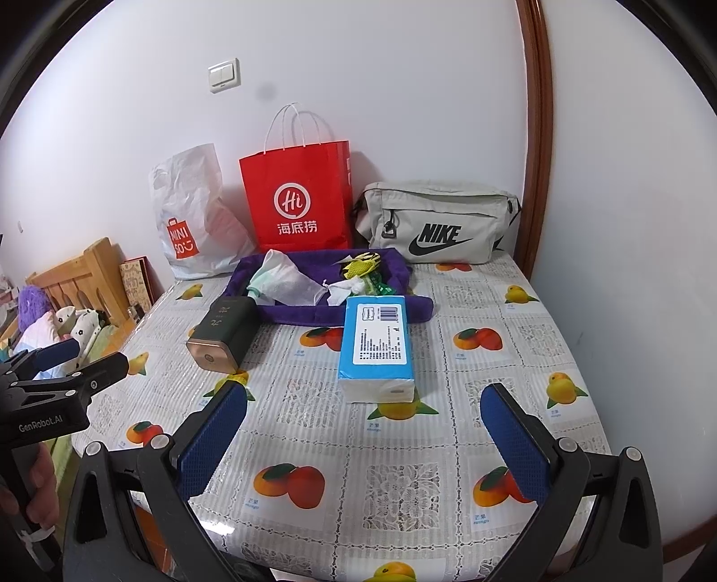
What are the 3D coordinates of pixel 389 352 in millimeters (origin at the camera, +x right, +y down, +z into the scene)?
(30, 59, 332)

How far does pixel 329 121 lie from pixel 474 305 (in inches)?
21.17

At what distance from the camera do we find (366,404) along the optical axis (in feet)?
1.108

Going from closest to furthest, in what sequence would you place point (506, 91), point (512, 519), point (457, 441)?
point (512, 519)
point (457, 441)
point (506, 91)

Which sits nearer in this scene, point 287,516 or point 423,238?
point 287,516

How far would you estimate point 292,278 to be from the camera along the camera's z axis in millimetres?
521

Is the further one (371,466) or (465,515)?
(371,466)

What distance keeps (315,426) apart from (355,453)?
6.1 centimetres

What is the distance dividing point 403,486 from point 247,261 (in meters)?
0.544

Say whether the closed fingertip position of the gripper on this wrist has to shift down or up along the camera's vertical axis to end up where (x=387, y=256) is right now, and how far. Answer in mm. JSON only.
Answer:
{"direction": "up", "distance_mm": 137}

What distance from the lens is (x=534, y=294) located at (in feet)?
1.651

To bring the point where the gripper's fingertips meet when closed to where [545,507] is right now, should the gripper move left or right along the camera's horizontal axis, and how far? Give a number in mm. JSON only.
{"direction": "right", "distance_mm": 44}

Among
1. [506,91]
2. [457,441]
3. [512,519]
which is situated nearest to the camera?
[512,519]

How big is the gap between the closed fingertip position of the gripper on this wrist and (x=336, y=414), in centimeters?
22.6

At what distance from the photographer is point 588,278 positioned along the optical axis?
45.3 cm

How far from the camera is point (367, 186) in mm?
576

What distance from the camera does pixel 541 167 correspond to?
0.546 meters

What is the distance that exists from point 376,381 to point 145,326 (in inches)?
21.56

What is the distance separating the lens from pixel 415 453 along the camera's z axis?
0.276 meters

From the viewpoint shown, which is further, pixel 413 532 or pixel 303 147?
pixel 303 147

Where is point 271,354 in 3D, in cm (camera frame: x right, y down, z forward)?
(-14.7, 8.0, 41.6)

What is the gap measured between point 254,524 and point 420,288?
1.587 ft

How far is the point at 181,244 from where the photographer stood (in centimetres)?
53.6

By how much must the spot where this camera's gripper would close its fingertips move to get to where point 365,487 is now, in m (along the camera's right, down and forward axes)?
(0.000, 0.159, 0.118)

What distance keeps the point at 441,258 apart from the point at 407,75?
1.516ft

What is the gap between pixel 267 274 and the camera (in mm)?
526

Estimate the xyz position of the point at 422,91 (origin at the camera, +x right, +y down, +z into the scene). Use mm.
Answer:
(140, -512, 504)
